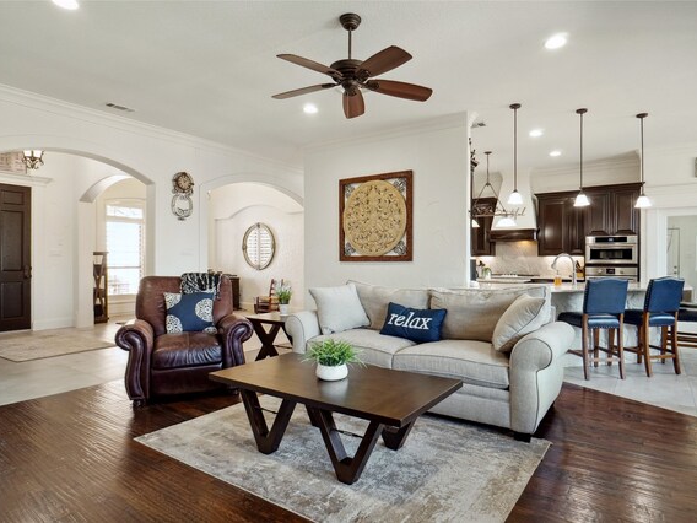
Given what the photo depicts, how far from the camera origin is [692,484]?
226cm

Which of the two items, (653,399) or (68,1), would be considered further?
(653,399)

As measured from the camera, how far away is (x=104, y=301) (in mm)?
8225

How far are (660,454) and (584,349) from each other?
1.67 meters

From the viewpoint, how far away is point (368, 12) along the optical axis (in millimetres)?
2936

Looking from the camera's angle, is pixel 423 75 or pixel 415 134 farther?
pixel 415 134

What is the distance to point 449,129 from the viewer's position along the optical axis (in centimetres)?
507

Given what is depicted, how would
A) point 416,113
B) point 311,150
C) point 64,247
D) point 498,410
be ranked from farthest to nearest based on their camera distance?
point 64,247 > point 311,150 > point 416,113 > point 498,410

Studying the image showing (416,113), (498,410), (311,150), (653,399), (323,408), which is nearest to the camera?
(323,408)

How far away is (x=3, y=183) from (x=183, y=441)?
21.6 ft

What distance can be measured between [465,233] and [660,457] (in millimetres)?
2897

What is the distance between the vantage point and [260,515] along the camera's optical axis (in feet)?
6.68

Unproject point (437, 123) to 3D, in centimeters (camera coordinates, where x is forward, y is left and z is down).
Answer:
(513, -108, -167)

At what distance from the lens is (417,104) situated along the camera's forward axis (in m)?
4.64

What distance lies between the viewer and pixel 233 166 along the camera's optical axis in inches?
269

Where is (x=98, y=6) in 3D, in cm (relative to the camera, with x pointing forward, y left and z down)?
(297, 170, -174)

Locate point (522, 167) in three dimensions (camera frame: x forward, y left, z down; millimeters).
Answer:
(7599, -3132, -1692)

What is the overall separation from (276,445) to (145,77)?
357cm

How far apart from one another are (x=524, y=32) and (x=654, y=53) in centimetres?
122

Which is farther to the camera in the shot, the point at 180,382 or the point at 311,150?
the point at 311,150

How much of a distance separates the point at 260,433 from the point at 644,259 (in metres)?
6.38

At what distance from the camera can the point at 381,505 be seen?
2080mm

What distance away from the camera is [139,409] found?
3.49 m
